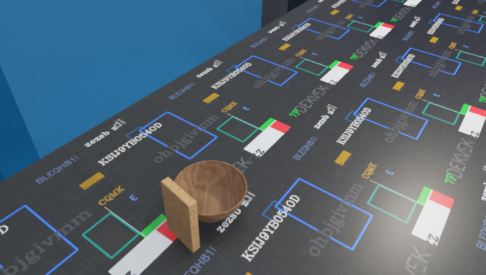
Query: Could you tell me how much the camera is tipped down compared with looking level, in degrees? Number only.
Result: 40
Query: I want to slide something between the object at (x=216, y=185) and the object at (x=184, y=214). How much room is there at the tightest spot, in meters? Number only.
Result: 0.006
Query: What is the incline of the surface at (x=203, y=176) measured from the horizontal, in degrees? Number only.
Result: 61
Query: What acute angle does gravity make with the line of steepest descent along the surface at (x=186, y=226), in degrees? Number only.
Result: 0
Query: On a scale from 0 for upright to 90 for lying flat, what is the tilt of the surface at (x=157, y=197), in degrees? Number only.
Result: 90
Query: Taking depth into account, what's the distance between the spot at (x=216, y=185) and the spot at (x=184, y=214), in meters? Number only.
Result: 0.110
